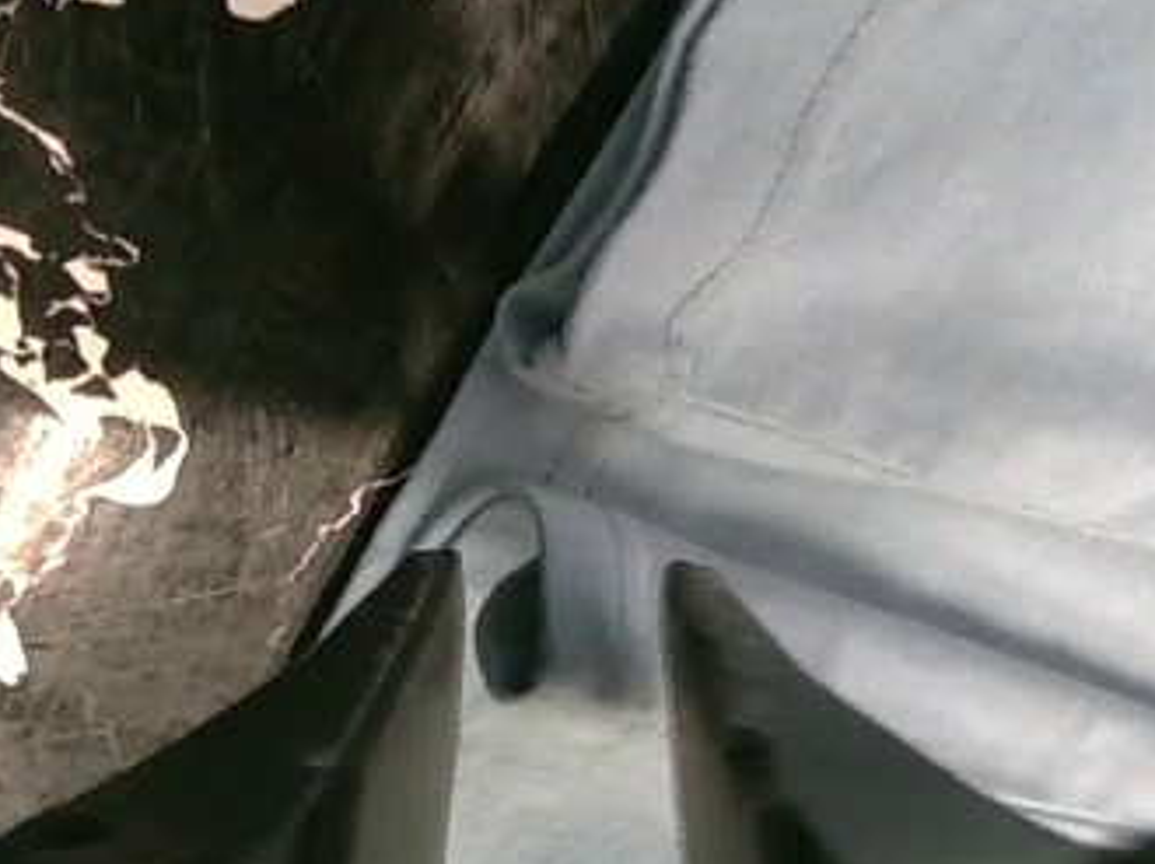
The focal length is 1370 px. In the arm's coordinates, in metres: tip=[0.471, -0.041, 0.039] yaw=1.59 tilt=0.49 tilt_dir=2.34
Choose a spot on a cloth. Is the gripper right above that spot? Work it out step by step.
Cloth: at (1121, 260)
Spot straight below the gripper: (492, 474)
Error right in the image ~ 0.087 m
Error up in the image ~ 0.018 m
Image right, in the arm's axes = (cos(yaw), sin(yaw)) = (cos(1.59), sin(1.59)) = (-0.019, 1.000)
Image up, in the arm's axes = (-sin(yaw), cos(yaw)) = (-1.000, -0.019)
Move = error right * image right + error up * image up = 0.087 * (-0.019, 1.000) + 0.018 * (-1.000, -0.019) = (-0.020, 0.087) m
Goal = tip + move = (0.471, -0.041) + (-0.020, 0.087) = (0.451, 0.046) m
Distance to move = sqrt((-0.020)**2 + 0.087**2) = 0.089 m
Lined up (within 0.02 m)? 0.089 >= 0.02, so no
